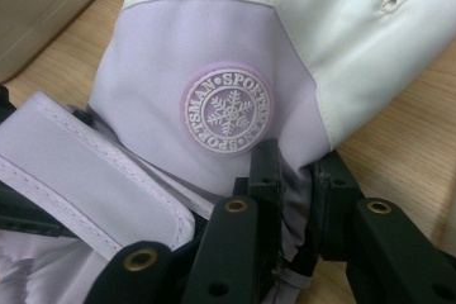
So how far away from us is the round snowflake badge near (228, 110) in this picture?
roughly 0.087 m

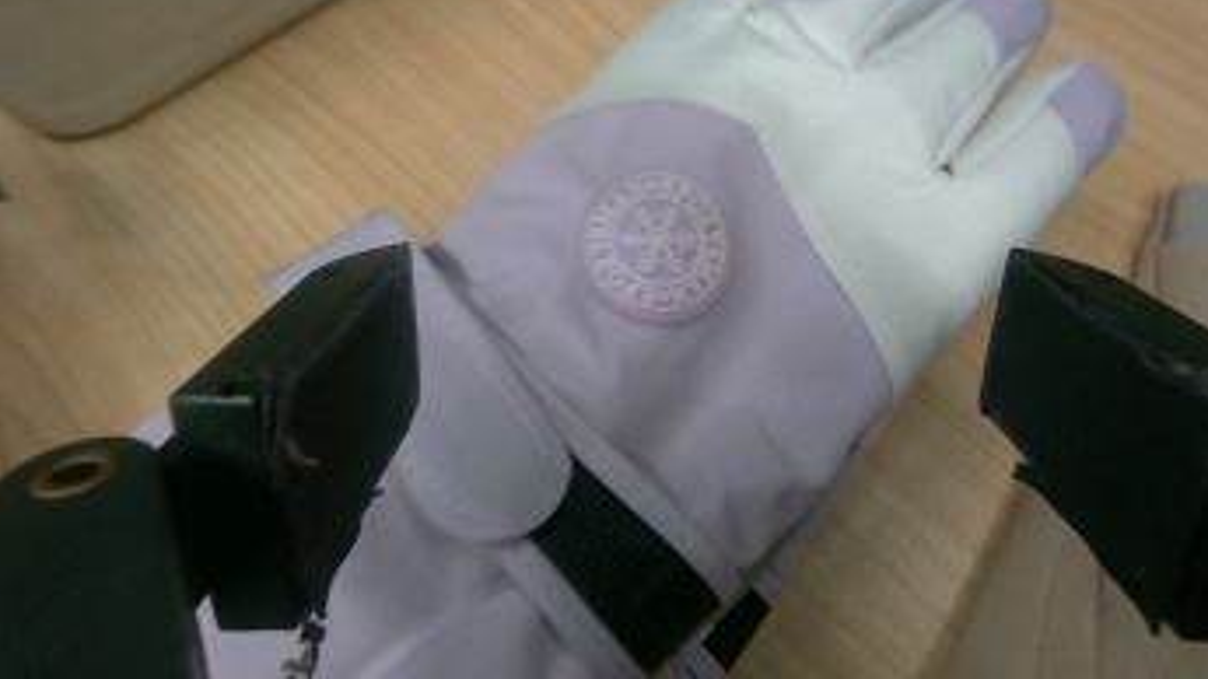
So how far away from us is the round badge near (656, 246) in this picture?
roughly 0.139 m

